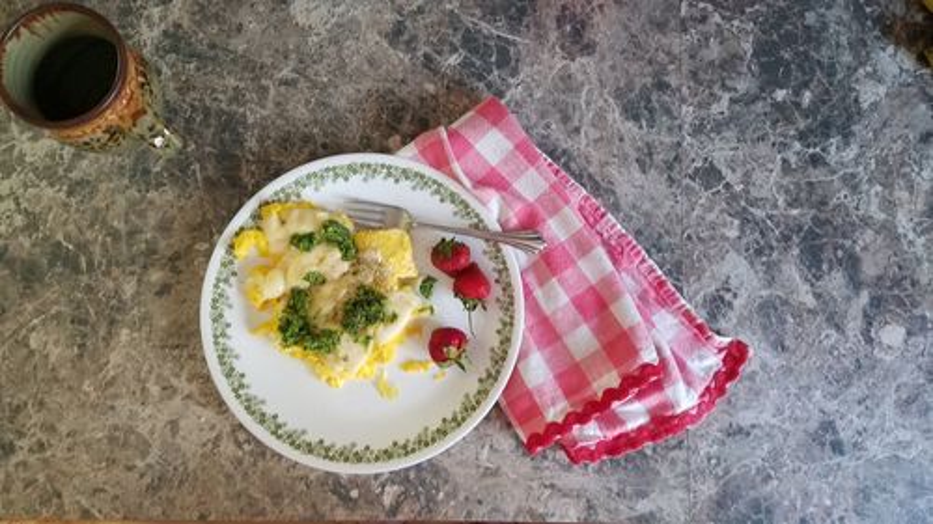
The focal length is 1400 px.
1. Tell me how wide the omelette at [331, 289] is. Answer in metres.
Looks like 0.129m.
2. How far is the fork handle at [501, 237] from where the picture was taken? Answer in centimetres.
The depth is 112.9cm.
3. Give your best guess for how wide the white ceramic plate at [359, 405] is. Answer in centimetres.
Probably around 25.8cm.
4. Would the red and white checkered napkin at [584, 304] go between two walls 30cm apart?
Yes
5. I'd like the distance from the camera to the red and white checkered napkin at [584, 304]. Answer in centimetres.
About 115.1cm.
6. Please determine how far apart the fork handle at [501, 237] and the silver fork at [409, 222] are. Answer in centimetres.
About 7.5cm.
